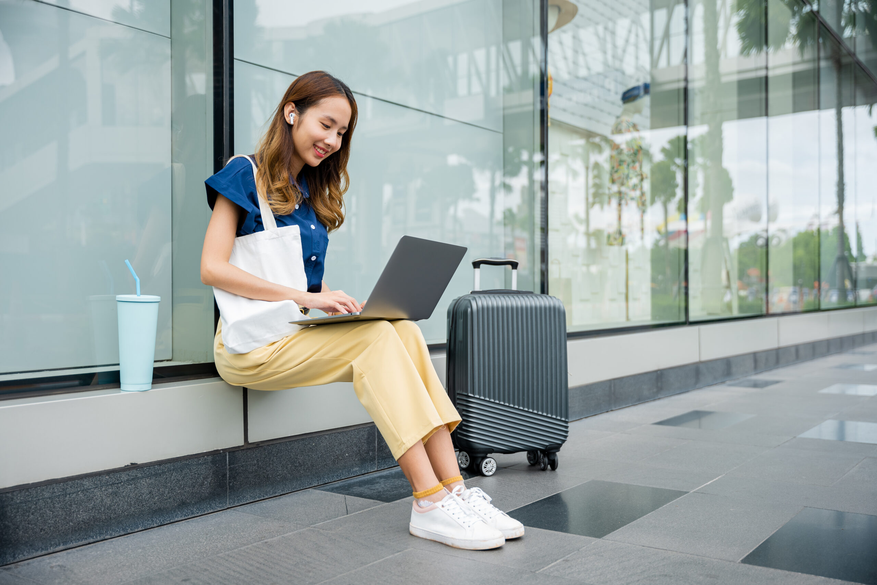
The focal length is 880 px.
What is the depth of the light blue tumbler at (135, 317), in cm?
207.0
